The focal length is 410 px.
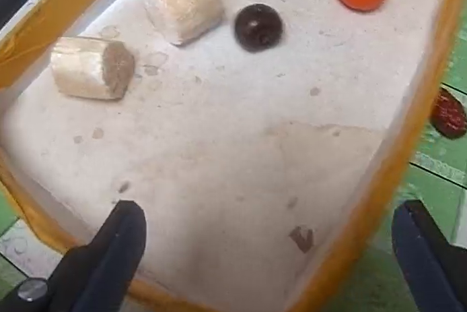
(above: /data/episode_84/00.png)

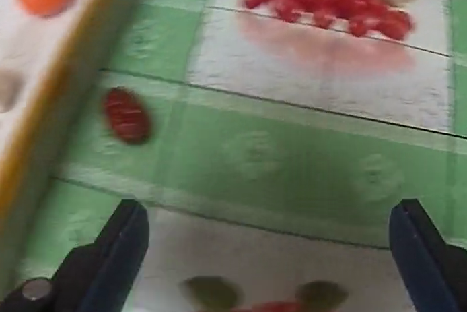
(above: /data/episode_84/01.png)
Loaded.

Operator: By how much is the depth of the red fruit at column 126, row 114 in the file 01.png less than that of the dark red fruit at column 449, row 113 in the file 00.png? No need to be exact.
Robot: 1 inch
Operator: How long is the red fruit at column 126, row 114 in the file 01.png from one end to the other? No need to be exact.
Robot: 1 inch
